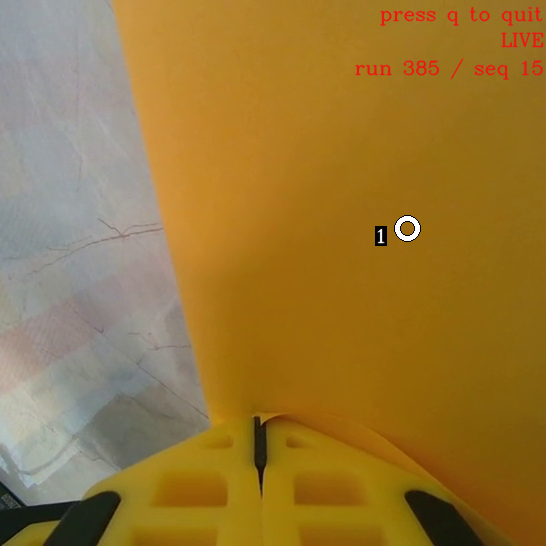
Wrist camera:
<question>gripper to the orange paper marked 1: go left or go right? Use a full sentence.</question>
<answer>Horizontally, the orange paper marked 1 is offset from the gripper to the right.</answer>
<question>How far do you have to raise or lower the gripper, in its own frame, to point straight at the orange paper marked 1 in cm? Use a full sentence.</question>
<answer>Measured in the wrist cam image, the orange paper marked 1's vertical distance from the end effector's aim line is 5cm up.</answer>
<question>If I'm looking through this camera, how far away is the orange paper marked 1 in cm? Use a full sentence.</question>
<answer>The depth at the orange paper marked 1 is 5cm.</answer>
